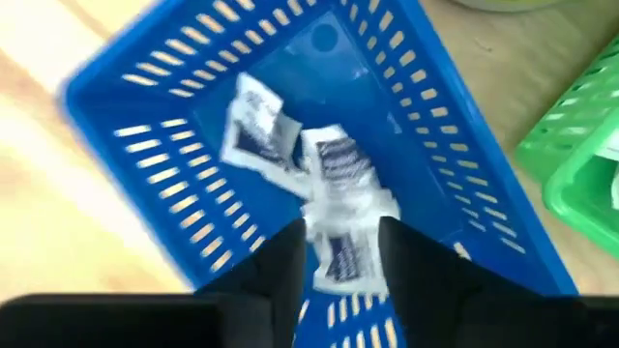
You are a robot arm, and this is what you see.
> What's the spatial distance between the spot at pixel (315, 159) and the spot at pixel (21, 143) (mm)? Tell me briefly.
It's about 163 millimeters.
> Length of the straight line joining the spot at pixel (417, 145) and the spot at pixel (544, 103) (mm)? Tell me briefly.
approx 57 millimeters
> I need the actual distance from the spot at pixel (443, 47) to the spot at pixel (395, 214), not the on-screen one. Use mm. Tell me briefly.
About 76 millimeters, straight-line.
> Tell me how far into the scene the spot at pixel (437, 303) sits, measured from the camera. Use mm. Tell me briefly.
That's 66 millimeters.
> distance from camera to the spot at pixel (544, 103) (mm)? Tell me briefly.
Maybe 137 millimeters.
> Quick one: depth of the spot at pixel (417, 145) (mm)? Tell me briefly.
It's 144 millimeters away.
